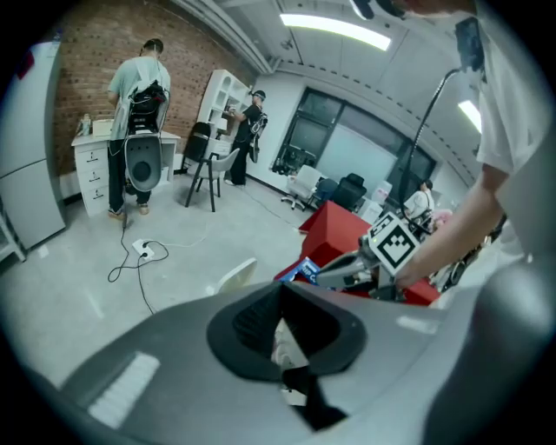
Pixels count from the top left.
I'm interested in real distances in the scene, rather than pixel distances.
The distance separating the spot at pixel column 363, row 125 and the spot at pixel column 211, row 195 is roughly 3.31 m.
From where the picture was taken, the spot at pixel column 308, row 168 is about 2.65 m away.
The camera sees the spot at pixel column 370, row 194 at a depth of 2.71 m.
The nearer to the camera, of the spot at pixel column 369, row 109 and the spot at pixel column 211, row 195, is the spot at pixel column 211, row 195.
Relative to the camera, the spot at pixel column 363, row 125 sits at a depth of 2.25 m.
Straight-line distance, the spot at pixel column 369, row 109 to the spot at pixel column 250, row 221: 3.24 m.
